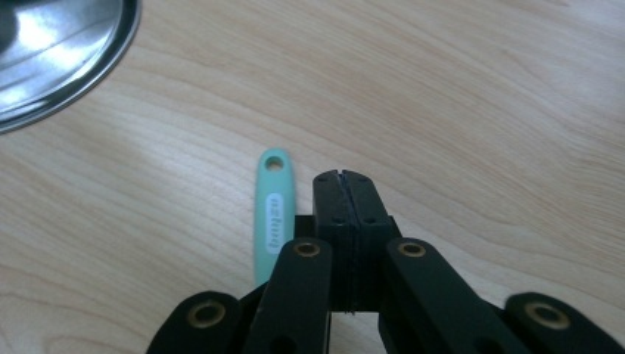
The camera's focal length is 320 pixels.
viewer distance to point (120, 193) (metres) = 0.14
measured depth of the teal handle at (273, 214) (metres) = 0.13
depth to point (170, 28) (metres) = 0.17
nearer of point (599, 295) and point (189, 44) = point (599, 295)
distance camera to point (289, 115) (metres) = 0.16
